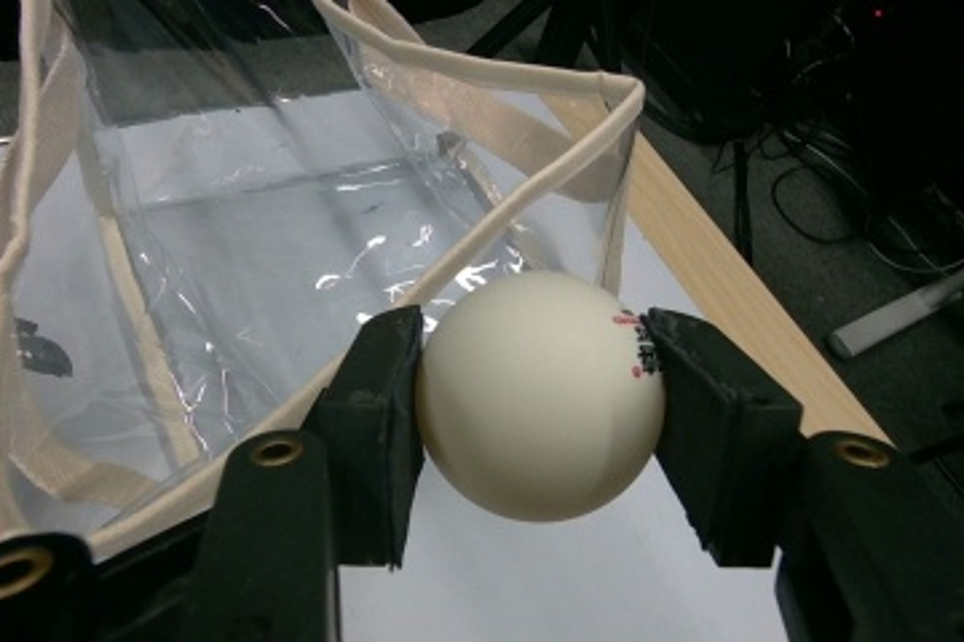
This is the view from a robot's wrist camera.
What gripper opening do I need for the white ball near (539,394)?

About 3.6 cm

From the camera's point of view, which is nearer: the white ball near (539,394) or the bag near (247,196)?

The white ball

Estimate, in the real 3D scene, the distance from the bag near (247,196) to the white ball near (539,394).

About 35.3 cm

